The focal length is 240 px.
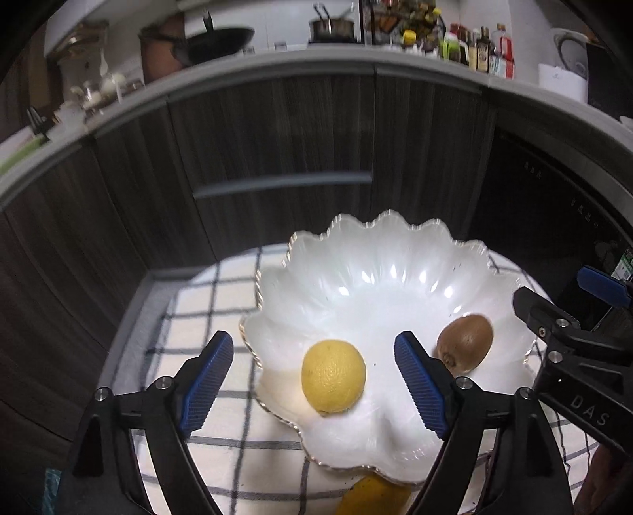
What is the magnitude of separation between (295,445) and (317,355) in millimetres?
92

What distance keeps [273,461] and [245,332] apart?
123 mm

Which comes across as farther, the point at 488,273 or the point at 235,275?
the point at 235,275

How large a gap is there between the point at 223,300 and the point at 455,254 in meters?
0.306

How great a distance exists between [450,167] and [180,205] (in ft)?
3.064

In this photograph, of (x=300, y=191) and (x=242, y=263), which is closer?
(x=242, y=263)

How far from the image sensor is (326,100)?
21.33 inches

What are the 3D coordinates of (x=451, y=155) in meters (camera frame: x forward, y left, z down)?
(0.631, -0.445, -0.371)

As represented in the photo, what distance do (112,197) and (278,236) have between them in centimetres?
70.5

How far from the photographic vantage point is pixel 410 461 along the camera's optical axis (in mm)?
135

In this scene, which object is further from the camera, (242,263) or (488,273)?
(242,263)

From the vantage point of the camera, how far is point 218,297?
1.012 ft

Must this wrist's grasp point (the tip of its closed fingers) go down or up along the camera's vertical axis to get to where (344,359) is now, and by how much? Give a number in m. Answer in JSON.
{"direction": "down", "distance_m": 0.035}

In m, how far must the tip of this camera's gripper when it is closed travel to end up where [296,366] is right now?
0.103

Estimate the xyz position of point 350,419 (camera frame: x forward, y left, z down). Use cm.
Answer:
(18.6, -3.3, 13.3)

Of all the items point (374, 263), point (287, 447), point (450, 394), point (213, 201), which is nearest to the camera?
point (450, 394)

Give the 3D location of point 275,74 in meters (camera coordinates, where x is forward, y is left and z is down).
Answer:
(0.480, 0.101, -0.511)

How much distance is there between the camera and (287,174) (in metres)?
0.698

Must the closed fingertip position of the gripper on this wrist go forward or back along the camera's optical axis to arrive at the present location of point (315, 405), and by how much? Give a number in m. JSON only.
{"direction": "forward", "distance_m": 0.043}

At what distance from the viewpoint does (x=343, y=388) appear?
0.556 feet

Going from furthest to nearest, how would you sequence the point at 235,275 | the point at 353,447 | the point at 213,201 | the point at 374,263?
1. the point at 213,201
2. the point at 235,275
3. the point at 374,263
4. the point at 353,447

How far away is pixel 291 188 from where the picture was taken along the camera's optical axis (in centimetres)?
72.2

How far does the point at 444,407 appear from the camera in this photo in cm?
6.0

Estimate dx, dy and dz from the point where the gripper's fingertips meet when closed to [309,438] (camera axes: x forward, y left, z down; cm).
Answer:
(1.0, 0.2, 8.2)

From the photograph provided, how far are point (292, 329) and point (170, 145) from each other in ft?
2.326

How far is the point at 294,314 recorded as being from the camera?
253mm

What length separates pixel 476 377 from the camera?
19.1 centimetres
